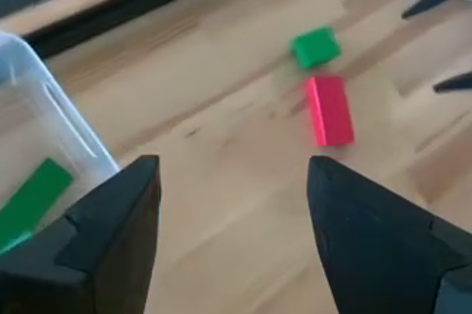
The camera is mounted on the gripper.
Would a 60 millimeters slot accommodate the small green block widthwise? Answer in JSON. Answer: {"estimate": true}
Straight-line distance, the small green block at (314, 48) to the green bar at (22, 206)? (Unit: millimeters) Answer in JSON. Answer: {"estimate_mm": 272}
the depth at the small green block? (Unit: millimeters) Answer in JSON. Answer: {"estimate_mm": 418}
